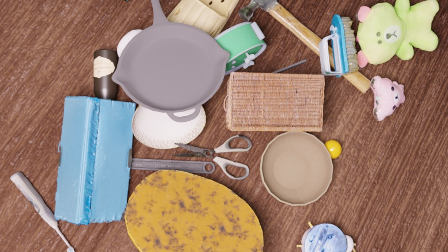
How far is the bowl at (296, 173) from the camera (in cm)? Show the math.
Opposite edges: (296, 132), (296, 205)
Physical size across the line of sight ≈ 15.3 cm
Size in the image = 205 − 132 = 73 px
Focal length ≈ 510 px
Depth = focal length × physical size / size in the image = 510 × 15.3 / 73 = 106.9 cm
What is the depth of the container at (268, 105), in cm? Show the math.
Opposite edges: (223, 102), (323, 103)
Physical size across the line of sight ≈ 20.3 cm
Size in the image = √((323 − 223)² + (103 − 102)²) = 100 px
Depth = focal length × physical size / size in the image = 510 × 20.3 / 100 = 103.5 cm
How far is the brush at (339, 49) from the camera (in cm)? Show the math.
Opposite edges: (333, 16), (341, 76)
Physical size across the line of sight ≈ 13.0 cm
Size in the image = √((341 − 333)² + (76 − 16)²) = 61 px
Depth = focal length × physical size / size in the image = 510 × 13.0 / 61 = 108.7 cm
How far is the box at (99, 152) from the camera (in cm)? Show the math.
Opposite edges: (98, 98), (86, 224)
Physical size across the line of sight ≈ 24.1 cm
Size in the image = √((98 − 86)² + (224 − 98)²) = 127 px
Depth = focal length × physical size / size in the image = 510 × 24.1 / 127 = 96.8 cm
